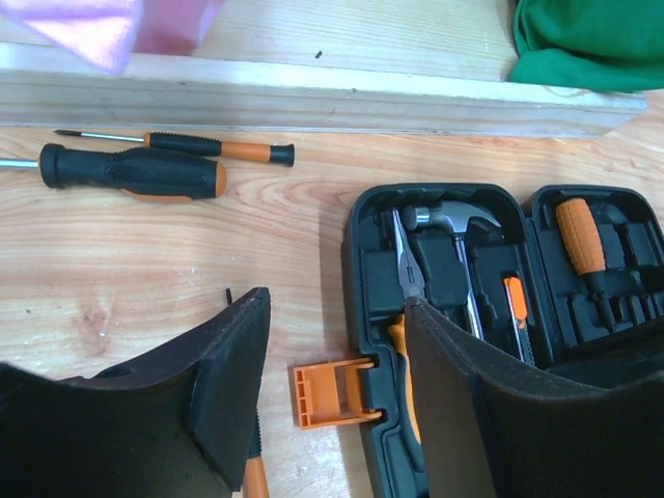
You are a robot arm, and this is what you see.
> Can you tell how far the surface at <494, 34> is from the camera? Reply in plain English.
The surface at <494, 34> has a depth from the camera of 38.8 cm.
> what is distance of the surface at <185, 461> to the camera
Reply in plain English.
Seen from the camera, the surface at <185, 461> lies at a depth of 7.0 cm.
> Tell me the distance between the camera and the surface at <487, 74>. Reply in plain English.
Judging by eye, the surface at <487, 74> is 37.0 cm from the camera.
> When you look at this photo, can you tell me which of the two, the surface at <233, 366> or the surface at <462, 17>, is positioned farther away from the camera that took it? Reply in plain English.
Of the surface at <233, 366> and the surface at <462, 17>, the one farther from the camera is the surface at <462, 17>.
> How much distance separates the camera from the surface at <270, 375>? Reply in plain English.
The depth of the surface at <270, 375> is 24.6 cm.
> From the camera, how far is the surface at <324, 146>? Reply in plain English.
The z-distance from the camera to the surface at <324, 146> is 30.0 cm.
